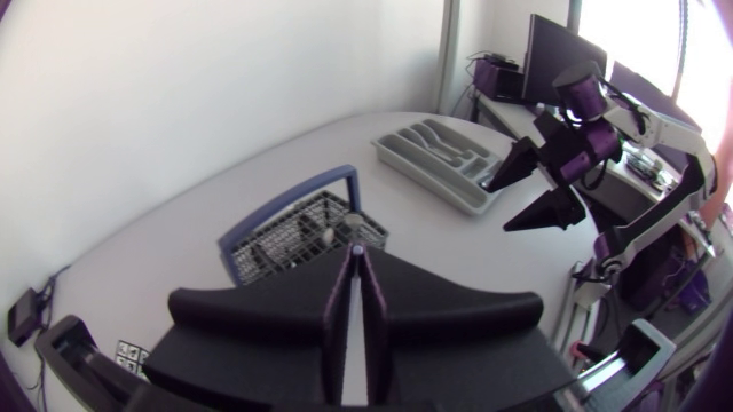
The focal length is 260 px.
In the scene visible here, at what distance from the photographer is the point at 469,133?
906mm

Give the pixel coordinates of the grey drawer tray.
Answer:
(441, 161)

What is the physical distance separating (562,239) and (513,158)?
400 mm

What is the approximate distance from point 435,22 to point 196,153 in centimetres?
124.2

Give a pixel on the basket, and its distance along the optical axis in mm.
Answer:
[300,230], 388 mm

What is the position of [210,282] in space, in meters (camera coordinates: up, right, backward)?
(-0.187, -0.284, -0.426)

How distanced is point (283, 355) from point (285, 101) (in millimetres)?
822

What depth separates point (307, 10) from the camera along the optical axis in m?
0.656

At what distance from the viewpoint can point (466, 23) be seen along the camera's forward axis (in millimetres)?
1357

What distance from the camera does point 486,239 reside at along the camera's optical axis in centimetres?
51.3

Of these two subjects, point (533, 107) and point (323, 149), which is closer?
point (323, 149)

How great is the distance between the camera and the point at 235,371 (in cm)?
3.0

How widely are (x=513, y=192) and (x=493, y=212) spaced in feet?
0.418

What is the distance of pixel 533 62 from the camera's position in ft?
3.004

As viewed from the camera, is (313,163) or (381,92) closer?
(313,163)

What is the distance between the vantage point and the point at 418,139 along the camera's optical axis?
2.523ft

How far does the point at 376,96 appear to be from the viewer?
106.2 cm

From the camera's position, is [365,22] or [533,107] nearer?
[365,22]

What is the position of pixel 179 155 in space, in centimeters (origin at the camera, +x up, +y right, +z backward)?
(8.7, -48.4, -59.1)
